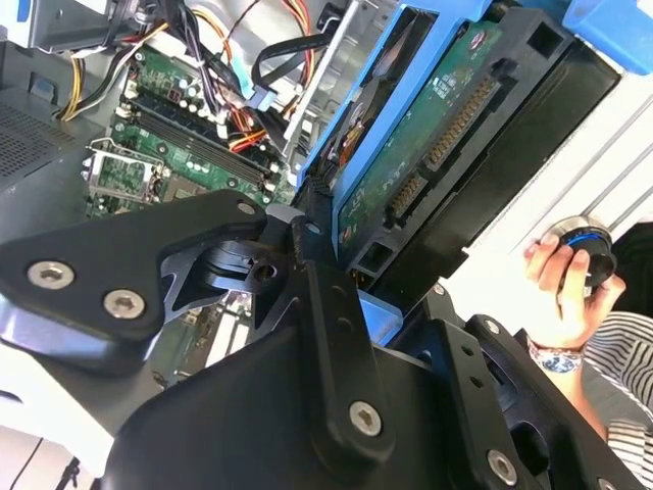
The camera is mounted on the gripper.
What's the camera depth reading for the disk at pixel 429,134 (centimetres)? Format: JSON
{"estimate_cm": 10.0}
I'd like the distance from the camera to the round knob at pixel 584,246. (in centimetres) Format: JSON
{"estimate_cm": 42.3}
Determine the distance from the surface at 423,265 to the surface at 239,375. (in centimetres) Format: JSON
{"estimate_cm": 6.2}
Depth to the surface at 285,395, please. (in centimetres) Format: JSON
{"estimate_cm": 6.7}
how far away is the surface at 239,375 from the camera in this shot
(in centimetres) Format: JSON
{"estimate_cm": 6.7}
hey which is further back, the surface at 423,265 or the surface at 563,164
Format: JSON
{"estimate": "surface at 563,164"}
